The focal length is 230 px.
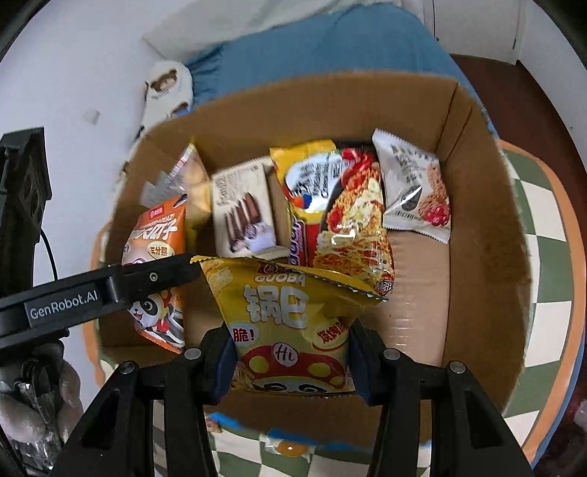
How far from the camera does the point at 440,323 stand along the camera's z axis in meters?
0.194

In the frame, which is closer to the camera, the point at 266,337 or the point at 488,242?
the point at 266,337

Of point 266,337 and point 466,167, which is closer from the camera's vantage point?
point 266,337

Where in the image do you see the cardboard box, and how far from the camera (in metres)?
[477,227], 0.155 metres

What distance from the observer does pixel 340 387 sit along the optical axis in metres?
0.095

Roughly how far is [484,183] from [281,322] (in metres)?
0.185

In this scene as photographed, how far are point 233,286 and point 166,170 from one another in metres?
0.262

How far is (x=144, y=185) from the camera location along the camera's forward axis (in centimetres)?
24.8

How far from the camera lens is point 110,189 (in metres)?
1.038

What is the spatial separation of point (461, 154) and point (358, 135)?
0.111 metres

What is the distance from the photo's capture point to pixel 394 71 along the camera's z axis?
0.146m

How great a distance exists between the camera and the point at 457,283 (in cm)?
18.6

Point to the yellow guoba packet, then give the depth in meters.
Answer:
(285, 306), 0.093 meters

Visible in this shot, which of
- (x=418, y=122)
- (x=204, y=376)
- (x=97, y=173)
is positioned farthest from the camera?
(x=97, y=173)

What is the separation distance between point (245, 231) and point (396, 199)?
0.153 m

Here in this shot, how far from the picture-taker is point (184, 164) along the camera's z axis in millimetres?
238

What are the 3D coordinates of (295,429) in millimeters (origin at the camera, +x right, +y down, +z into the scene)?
(2, 120, 111)

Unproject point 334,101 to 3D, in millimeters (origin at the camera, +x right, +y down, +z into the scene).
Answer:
(38, -127, 188)

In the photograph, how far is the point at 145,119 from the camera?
1.133 meters
